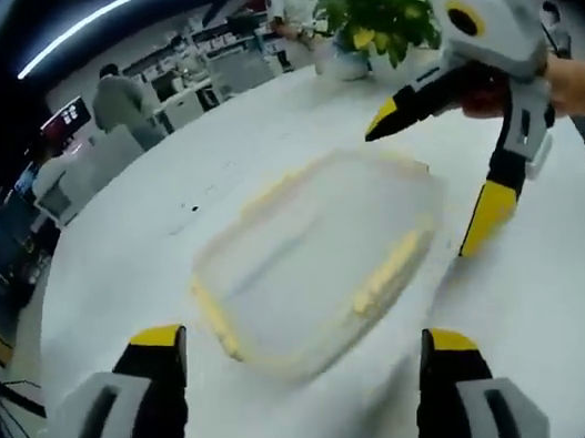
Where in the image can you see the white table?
(553, 313)

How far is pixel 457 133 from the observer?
30.0 cm

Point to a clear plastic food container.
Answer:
(315, 264)

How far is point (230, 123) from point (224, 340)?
572 mm

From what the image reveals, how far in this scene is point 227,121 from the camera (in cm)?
63.5

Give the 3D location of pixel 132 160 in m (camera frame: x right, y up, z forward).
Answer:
(-0.798, 0.292, 0.942)

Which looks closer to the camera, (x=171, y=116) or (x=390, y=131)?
(x=390, y=131)

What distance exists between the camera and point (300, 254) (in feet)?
0.733

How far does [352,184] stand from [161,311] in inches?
10.59

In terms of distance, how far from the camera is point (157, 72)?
3538 mm

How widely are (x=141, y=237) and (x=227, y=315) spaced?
0.797ft

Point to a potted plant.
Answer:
[382,19]

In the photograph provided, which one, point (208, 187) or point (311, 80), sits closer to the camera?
point (208, 187)

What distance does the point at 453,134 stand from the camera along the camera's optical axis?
0.984 ft

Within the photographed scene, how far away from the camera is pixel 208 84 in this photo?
89.88 inches

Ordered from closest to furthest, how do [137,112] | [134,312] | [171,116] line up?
[134,312]
[137,112]
[171,116]

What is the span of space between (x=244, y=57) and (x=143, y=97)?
1141mm

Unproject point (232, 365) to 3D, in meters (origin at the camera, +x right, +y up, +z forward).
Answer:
(-0.051, -0.120, 0.162)

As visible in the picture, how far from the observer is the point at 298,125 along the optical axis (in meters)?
0.444

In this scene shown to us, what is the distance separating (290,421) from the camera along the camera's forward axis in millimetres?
120
